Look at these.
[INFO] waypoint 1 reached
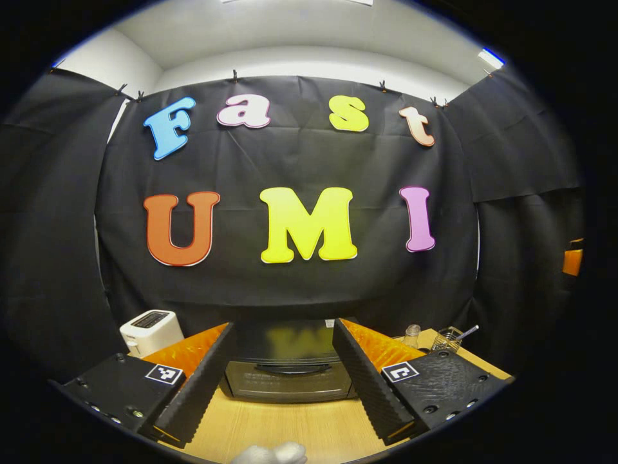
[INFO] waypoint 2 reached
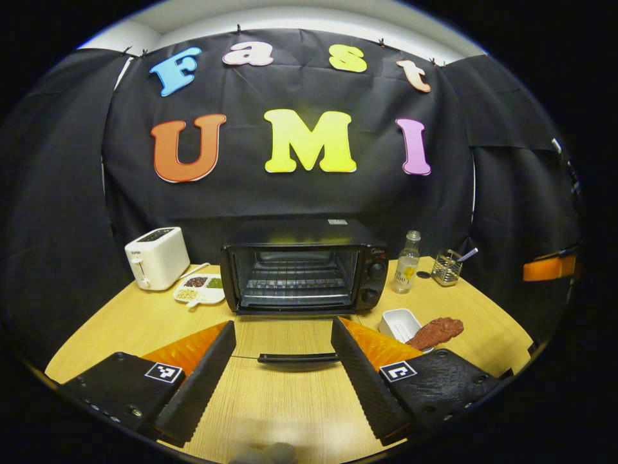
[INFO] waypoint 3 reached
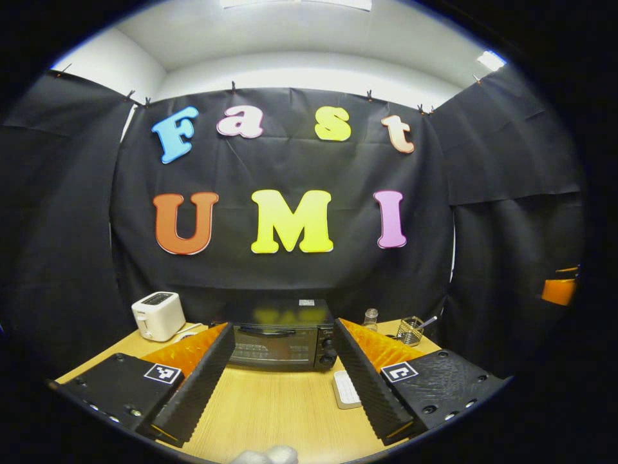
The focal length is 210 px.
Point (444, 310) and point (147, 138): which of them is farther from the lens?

Point (444, 310).

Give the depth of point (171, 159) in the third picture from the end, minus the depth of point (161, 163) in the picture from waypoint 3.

-4.5 inches.

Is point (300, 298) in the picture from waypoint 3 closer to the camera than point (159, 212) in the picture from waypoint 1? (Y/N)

N.

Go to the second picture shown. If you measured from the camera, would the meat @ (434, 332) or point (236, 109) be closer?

The meat @ (434, 332).

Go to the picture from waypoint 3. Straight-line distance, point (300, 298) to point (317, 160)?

About 26.8 inches.

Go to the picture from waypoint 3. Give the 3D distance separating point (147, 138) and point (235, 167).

About 21.8 inches.

